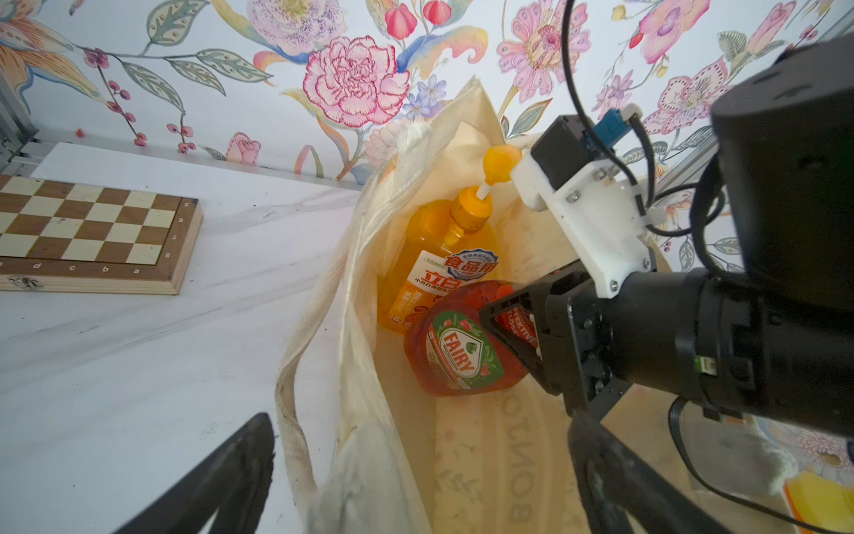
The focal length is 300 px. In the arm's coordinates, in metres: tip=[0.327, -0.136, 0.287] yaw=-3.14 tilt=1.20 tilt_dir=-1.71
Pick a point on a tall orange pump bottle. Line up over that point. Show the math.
Tall orange pump bottle: at (429, 268)
Where the gripper would land: (323, 499)
Gap right in the picture ≈ 0.050 m
Gap up in the picture ≈ 0.166 m
Picture right, in the arm's axes = (cos(yaw), sin(yaw)) = (cos(-3.14), sin(-3.14)) = (-1.000, -0.002)
Picture up, in the arm's axes = (-sin(yaw), cos(yaw)) = (0.002, -1.000)
Move = gap right * picture right + gap up * picture up = 0.050 * (-1.000, -0.002) + 0.166 * (0.002, -1.000) = (-0.050, -0.166) m
New position = tip + move = (0.327, -0.136) + (-0.050, -0.166) = (0.277, -0.302) m
Length of the move = sqrt((-0.050)^2 + (-0.166)^2) = 0.173 m
Lined up to begin with (within 0.02 m)? 0.173 >= 0.02, so no
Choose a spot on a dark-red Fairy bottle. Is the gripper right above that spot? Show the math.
Dark-red Fairy bottle: at (462, 356)
Where the gripper would land: (323, 499)
Gap right in the picture ≈ 0.085 m
Gap up in the picture ≈ 0.089 m
Picture right, in the arm's axes = (cos(yaw), sin(yaw)) = (cos(-3.14), sin(-3.14)) = (-1.000, -0.002)
Picture up, in the arm's axes = (-sin(yaw), cos(yaw)) = (0.002, -1.000)
Move = gap right * picture right + gap up * picture up = 0.085 * (-1.000, -0.002) + 0.089 * (0.002, -1.000) = (-0.085, -0.089) m
New position = tip + move = (0.327, -0.136) + (-0.085, -0.089) = (0.242, -0.225) m
Length of the move = sqrt((-0.085)^2 + (-0.089)^2) = 0.123 m
Lined up (within 0.02 m)? 0.123 >= 0.02, so no
